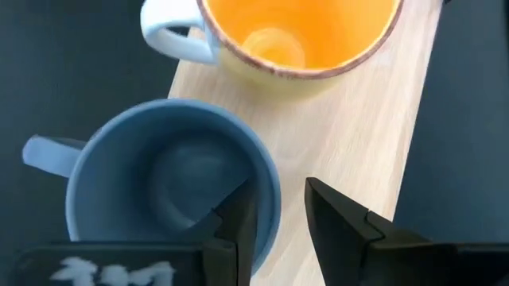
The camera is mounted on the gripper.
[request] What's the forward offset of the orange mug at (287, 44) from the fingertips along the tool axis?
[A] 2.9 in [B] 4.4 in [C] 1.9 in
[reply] [B] 4.4 in
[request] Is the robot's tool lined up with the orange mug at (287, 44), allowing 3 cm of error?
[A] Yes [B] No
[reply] [B] No
